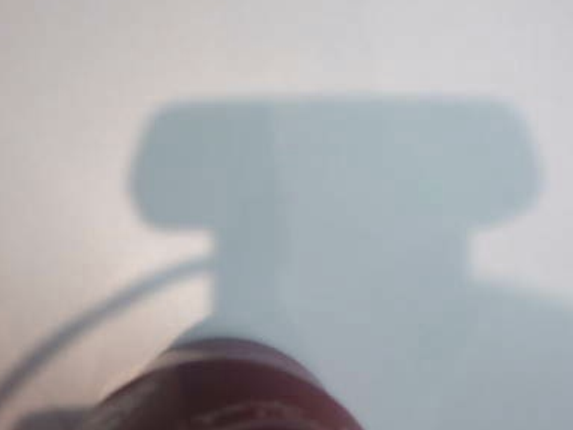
- How far off is point [273, 101] from whoever took this picture in inches? A rough figure will do.
- 6 inches
- Give the depth of point [110, 53] relative to the camera. Report lengths in inches. A rough figure will do.
- 6 inches
- what depth is point [36, 32] at
Report lengths in inches. A rough figure will do.
- 6 inches
- Where along the depth axis is point [365, 345], counting from the camera in inches? A rough figure will do.
- 6 inches
- Find the distance between point [9, 104] and the camera. Report lengths in inches. A rough figure will do.
- 6 inches
- Give me the range from the camera to point [0, 191]. Report lengths in inches. A rough figure will do.
- 6 inches
- How far into the scene is point [339, 222], counting from the camera in inches? A rough figure will do.
- 6 inches
